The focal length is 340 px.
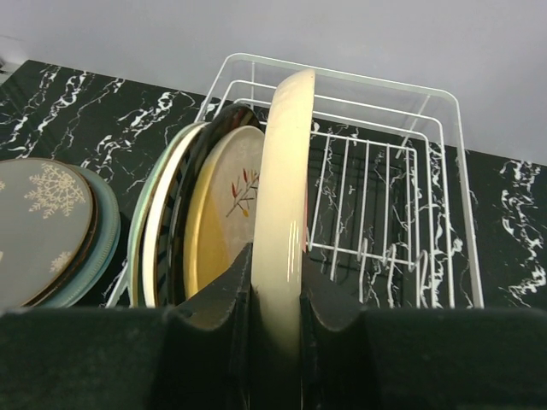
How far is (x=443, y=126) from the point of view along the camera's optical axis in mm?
517

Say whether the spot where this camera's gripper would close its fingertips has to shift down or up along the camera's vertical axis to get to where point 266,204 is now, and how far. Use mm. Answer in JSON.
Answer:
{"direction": "up", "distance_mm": 21}

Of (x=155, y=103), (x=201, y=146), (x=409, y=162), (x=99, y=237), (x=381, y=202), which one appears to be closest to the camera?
(x=201, y=146)

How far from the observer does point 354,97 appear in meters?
0.502

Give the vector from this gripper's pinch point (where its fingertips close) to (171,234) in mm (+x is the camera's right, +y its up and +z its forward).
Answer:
(-65, 3, 62)

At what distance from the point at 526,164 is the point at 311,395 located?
62.0cm

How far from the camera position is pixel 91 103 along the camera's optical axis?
0.541m

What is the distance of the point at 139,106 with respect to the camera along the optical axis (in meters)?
0.546

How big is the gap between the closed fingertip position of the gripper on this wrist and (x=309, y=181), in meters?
0.347

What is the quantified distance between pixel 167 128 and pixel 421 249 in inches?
16.26

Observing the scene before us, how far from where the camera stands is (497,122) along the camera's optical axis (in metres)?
0.489

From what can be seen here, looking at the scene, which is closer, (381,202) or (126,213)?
(126,213)

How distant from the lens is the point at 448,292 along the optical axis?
0.411 m

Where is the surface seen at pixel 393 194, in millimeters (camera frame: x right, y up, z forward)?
(169, 21, 484)

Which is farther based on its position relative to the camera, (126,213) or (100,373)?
(126,213)

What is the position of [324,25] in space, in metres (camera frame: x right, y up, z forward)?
(0.061, 0.235, 0.425)

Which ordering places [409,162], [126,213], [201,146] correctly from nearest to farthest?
[201,146]
[126,213]
[409,162]

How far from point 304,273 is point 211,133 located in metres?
0.160

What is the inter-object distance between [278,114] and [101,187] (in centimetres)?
34.8

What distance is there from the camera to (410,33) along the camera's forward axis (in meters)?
0.411

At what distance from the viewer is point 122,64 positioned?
1.814ft

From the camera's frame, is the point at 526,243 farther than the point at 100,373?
Yes

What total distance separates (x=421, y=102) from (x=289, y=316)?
1.576 feet

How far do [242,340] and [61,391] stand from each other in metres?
0.050

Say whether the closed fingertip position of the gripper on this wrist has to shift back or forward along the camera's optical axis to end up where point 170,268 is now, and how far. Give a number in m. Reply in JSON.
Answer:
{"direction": "forward", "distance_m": 0.063}

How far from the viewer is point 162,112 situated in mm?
541

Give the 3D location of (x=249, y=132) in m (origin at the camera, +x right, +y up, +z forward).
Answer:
(-0.024, 0.065, 0.287)
